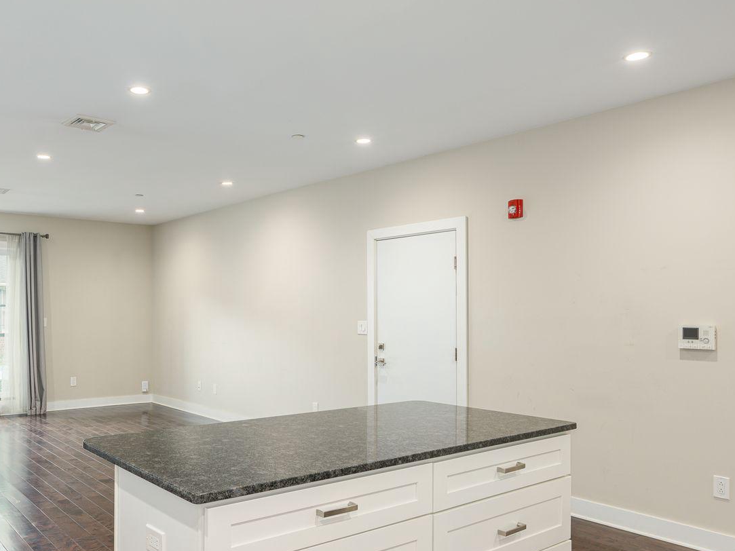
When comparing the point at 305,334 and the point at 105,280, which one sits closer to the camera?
the point at 305,334

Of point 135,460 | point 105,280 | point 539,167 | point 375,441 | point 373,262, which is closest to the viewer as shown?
point 135,460

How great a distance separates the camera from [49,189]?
634cm

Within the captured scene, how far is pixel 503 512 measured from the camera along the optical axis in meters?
2.47

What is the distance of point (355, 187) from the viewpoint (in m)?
5.95

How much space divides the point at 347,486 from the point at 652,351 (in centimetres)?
274

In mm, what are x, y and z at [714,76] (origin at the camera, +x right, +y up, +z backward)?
(1844, 1070, -3750)

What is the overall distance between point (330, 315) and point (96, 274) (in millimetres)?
4198

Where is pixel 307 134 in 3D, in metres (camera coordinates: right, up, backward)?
(-0.45, 1.02, -4.60)

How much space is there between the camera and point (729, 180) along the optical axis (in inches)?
149

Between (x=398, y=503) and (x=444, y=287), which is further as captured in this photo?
(x=444, y=287)

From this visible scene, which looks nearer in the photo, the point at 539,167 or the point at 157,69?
the point at 157,69

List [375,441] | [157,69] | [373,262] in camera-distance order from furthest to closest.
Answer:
[373,262] → [157,69] → [375,441]

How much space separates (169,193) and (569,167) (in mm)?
4111

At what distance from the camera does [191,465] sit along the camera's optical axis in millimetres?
1814

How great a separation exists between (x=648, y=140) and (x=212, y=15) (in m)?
2.73

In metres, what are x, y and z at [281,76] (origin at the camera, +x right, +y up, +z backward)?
(-0.49, 1.08, -3.47)

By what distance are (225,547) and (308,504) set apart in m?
0.28

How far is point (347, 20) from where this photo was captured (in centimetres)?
285

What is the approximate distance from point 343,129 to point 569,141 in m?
1.51

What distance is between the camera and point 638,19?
118 inches

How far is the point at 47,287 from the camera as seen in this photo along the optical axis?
8044 mm

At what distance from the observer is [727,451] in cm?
374
